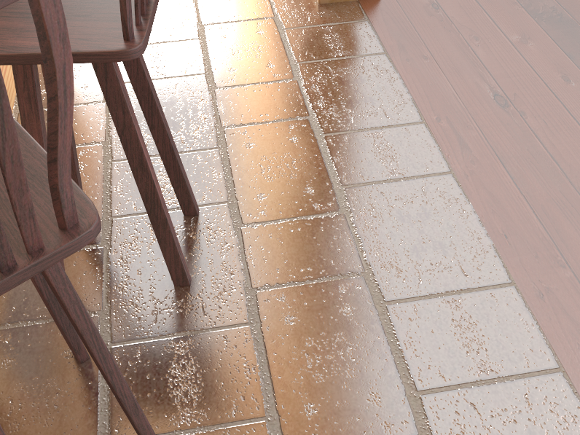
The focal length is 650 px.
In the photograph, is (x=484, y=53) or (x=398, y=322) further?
(x=484, y=53)

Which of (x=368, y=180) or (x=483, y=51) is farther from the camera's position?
(x=483, y=51)

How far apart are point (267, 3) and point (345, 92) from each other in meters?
0.85

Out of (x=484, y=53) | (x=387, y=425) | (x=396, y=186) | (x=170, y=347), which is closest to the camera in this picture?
(x=387, y=425)

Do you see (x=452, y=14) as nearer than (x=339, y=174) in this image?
No

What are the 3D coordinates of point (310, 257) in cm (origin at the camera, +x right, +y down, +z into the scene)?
(7, 13, 209)

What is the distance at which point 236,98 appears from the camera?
2.69 m

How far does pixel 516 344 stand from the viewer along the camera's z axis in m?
1.87

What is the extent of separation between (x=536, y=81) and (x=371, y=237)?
3.88 feet

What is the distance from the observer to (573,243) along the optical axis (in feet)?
7.01

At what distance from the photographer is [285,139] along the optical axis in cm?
251

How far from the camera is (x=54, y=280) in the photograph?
44.5 inches

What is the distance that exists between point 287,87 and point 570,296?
54.8 inches

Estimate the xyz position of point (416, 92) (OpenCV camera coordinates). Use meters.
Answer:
(0.53, -0.53, 2.72)

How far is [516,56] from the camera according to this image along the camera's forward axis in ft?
9.53

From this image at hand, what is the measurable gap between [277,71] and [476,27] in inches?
39.4

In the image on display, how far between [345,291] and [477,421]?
0.52 m

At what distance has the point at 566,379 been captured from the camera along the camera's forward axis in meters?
1.80

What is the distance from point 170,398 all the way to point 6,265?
91 centimetres

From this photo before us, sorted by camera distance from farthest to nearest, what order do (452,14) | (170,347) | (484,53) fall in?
(452,14) > (484,53) > (170,347)

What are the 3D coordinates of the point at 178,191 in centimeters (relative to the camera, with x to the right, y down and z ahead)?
(-37, -8, 212)

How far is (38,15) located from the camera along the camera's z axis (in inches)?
28.2

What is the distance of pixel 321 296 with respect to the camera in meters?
1.99
